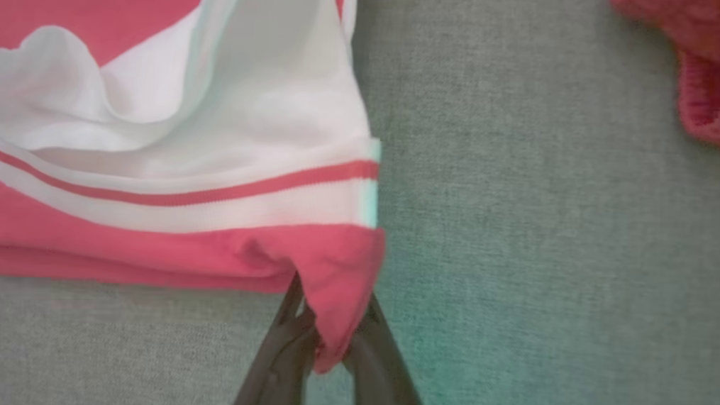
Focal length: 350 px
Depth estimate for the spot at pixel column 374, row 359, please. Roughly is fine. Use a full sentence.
In this image, the depth of the spot at pixel column 374, row 359 is roughly 7 cm.
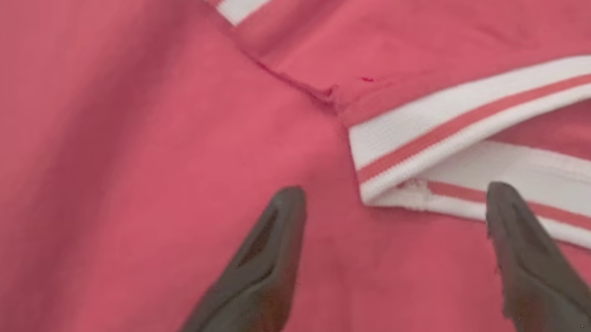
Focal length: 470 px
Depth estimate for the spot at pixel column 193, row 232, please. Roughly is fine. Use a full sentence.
In this image, the depth of the spot at pixel column 193, row 232 is roughly 12 cm.
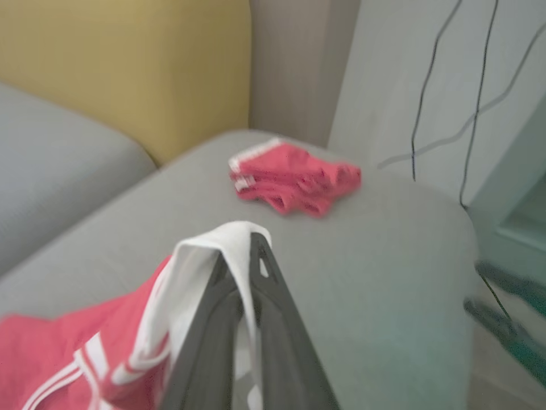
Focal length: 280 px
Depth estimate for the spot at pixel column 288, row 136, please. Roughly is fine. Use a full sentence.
In this image, the depth of the spot at pixel column 288, row 136 is roughly 85 cm.
